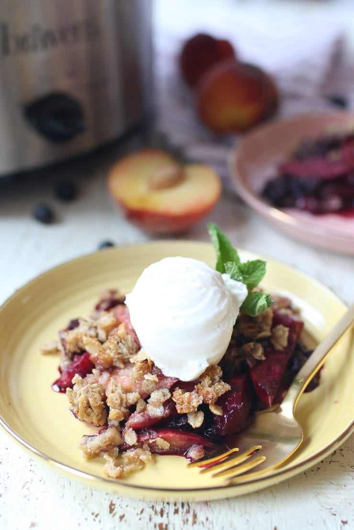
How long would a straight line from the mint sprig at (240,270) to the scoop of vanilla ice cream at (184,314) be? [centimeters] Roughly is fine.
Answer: ~5 cm
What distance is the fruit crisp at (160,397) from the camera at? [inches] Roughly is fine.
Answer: ~14 in
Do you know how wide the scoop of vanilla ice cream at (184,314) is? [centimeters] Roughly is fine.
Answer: ~5 cm
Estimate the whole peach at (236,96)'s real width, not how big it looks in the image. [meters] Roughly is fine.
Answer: ~0.06 m
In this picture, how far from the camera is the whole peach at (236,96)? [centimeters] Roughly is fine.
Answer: ~61 cm
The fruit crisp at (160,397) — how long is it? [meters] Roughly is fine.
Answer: ~0.11 m
